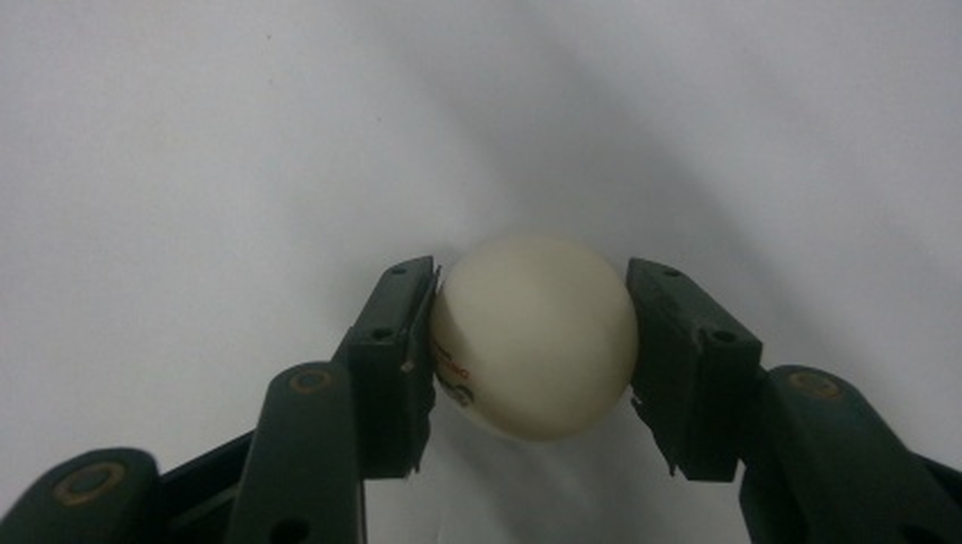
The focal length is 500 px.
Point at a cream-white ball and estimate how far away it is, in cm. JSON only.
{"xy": [534, 334], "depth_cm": 7.2}
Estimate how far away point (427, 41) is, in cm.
11.8
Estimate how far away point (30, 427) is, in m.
0.11
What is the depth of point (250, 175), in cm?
11.5
